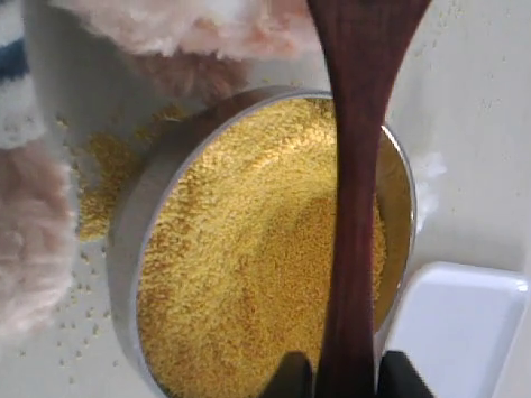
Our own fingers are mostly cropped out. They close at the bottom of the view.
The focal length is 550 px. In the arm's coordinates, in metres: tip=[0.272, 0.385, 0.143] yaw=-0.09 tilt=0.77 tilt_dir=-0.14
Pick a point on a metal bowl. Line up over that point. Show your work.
Metal bowl: pixel (140, 202)
Going straight down, the gripper lands at: (76, 216)
Gap right in the image ≈ 0.001 m
Gap up in the image ≈ 0.020 m
Image right, in the arm's axes = (cos(yaw), sin(yaw)) = (cos(-0.09), sin(-0.09)) = (0.996, -0.090)
Image up, in the arm's axes = (-sin(yaw), cos(yaw)) = (0.090, 0.996)
Move = gap right × image right + gap up × image up = 0.001 × (0.996, -0.090) + 0.020 × (0.090, 0.996) = (0.003, 0.020) m
Target = tip + move = (0.272, 0.385) + (0.003, 0.020) = (0.275, 0.405) m
Length of the move = √(0.003² + 0.020²) = 0.02022 m
Lined up already (within 0.02 m)? 0.02022 ≥ 0.02, so no
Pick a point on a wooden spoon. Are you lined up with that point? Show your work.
Wooden spoon: pixel (365, 34)
Going straight down, the gripper lands at: (76, 216)
Gap right in the image ≈ 0.011 m
Gap up in the image ≈ 0.072 m
Image right, in the arm's axes = (cos(yaw), sin(yaw)) = (cos(-0.09), sin(-0.09)) = (0.996, -0.090)
Image up, in the arm's axes = (-sin(yaw), cos(yaw)) = (0.090, 0.996)
Move = gap right × image right + gap up × image up = 0.011 × (0.996, -0.090) + 0.072 × (0.090, 0.996) = (0.017, 0.071) m
Target = tip + move = (0.272, 0.385) + (0.017, 0.071) = (0.289, 0.456) m
Length of the move = √(0.017² + 0.071²) = 0.073 m
Lined up (within 0.02 m)? 0.073 ≥ 0.02, so no
